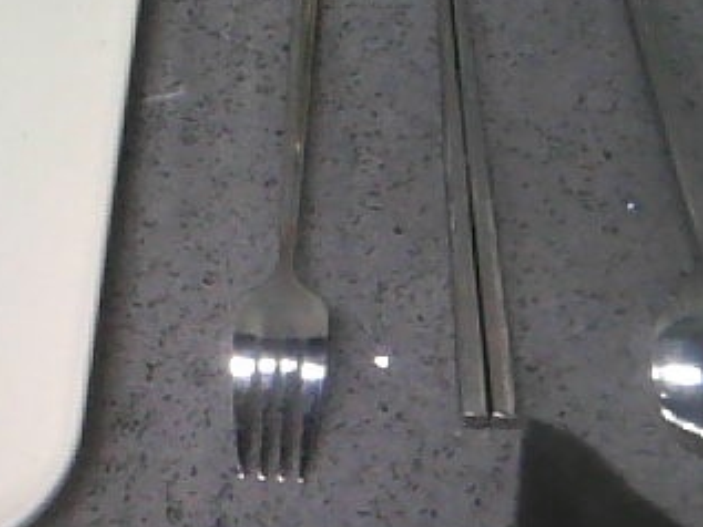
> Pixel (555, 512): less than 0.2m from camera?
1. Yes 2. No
1
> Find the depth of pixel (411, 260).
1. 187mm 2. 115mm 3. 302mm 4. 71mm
3
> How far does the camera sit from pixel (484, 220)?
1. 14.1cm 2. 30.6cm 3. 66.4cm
2
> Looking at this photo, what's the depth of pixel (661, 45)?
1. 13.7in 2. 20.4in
1
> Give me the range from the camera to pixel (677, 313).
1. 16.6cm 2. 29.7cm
2
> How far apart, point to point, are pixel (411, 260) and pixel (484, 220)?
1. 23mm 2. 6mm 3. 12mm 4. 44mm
1
